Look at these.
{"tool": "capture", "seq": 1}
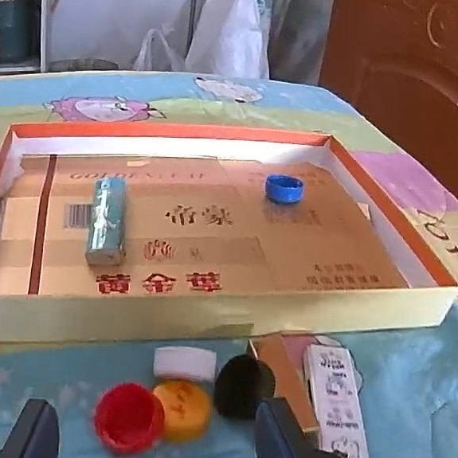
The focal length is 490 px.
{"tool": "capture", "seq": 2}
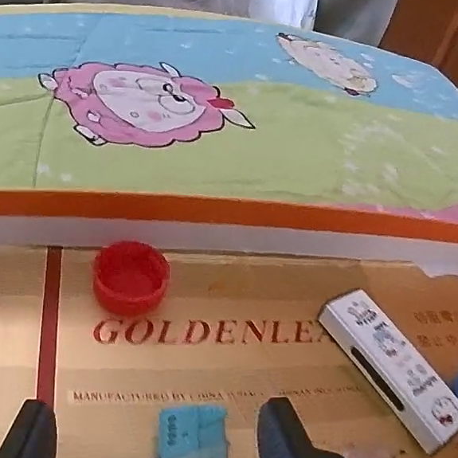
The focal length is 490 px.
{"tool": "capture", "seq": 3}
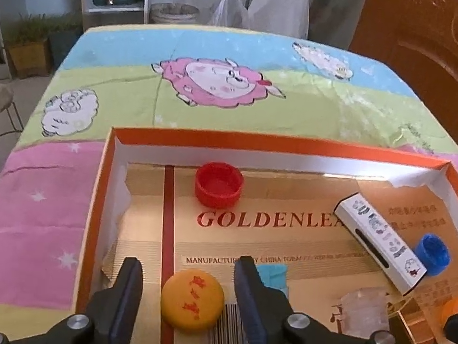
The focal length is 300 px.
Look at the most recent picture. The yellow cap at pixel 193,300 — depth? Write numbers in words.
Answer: thirteen centimetres
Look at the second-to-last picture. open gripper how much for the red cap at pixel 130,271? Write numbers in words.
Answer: three centimetres
